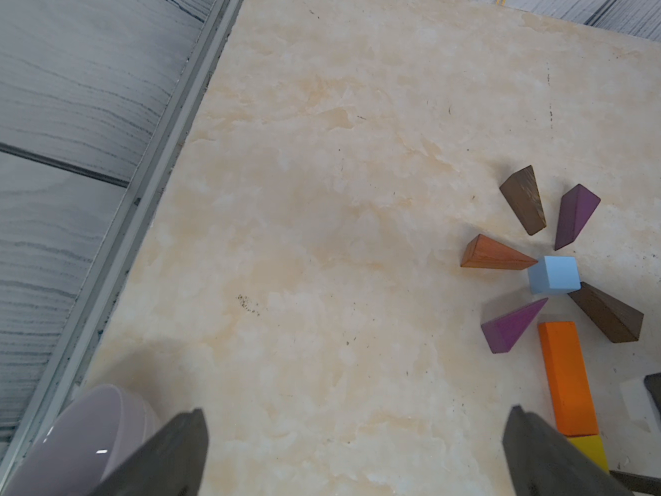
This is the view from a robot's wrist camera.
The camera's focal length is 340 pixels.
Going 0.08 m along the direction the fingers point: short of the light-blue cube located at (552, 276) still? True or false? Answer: true
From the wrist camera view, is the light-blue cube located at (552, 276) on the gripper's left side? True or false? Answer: false
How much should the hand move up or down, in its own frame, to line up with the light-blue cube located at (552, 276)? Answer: down 0.083 m
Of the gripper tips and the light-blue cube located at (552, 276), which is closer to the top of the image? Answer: the light-blue cube located at (552, 276)
